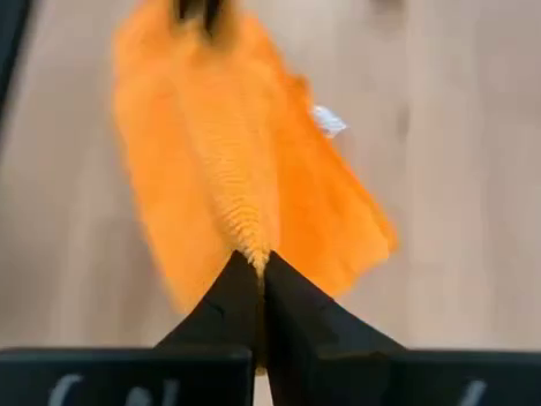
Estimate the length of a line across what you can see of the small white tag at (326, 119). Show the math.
Real size ≈ 2.2 cm
Edge pixels: (313, 107), (339, 132)
Apparent size = √((339 − 313)² + (132 − 107)²) = 36 px
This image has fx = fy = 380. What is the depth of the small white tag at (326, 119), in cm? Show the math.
Depth = focal length × real size / apparent size = 380 × 2.2 / 36 = 23.2 cm
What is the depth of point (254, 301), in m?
0.07
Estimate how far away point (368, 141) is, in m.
0.23
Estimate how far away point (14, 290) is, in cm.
20.3
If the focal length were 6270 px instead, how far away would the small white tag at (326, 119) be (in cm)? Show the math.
Depth = focal length × real size / apparent size = 6270 × 2.2 / 36 = 383.2 cm
